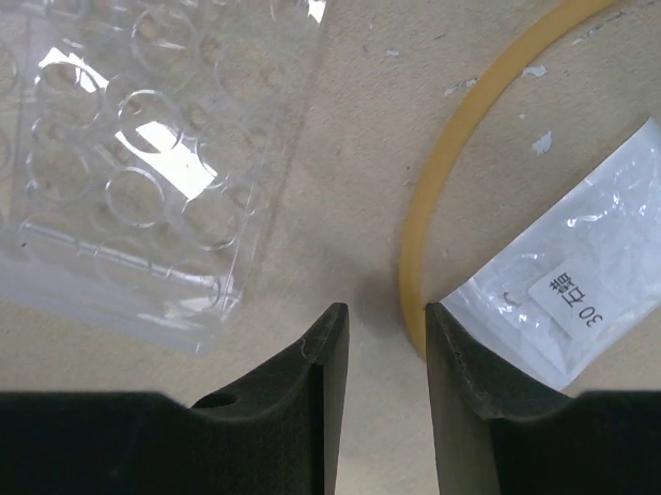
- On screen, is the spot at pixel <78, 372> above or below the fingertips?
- below
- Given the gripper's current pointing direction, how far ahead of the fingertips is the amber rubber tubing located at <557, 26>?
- 5.5 cm
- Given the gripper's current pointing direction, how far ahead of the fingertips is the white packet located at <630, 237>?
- 2.1 cm
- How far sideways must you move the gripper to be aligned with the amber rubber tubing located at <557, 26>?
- right by 4.9 cm
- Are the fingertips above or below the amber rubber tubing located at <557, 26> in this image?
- below
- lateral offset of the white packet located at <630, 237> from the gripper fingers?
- right by 8.1 cm
